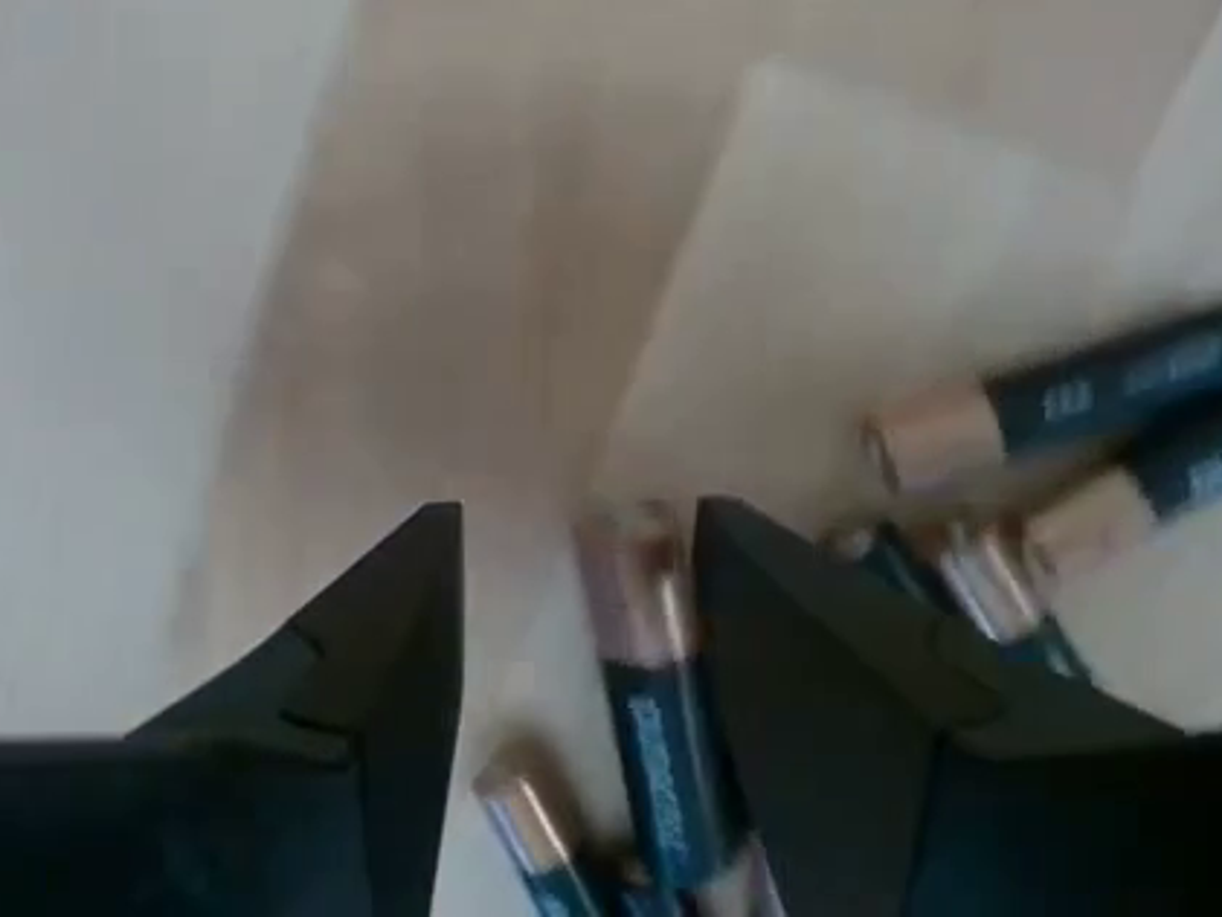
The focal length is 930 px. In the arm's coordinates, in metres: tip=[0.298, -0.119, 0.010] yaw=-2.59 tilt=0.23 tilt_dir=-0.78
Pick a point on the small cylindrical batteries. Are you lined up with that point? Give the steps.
Small cylindrical batteries: pixel (648, 700)
Spot straight below the gripper: (571, 517)
Gap right in the image ~ 0.009 m
Gap up in the image ~ -0.021 m
Image right, in the arm's axes = (cos(yaw), sin(yaw)) = (cos(-2.59), sin(-2.59)) = (-0.852, -0.524)
Image up, in the arm's axes = (-sin(yaw), cos(yaw)) = (0.524, -0.852)
Move = gap right * image right + gap up * image up = 0.009 * (-0.852, -0.524) + (-0.021) * (0.524, -0.852) = (-0.019, 0.013) m
New position = tip + move = (0.298, -0.119) + (-0.019, 0.013) = (0.279, -0.106) m
Distance to move = sqrt((-0.019)**2 + 0.013**2) = 0.023 m
Lined up (within 0.02 m)? 0.023 >= 0.02, so no
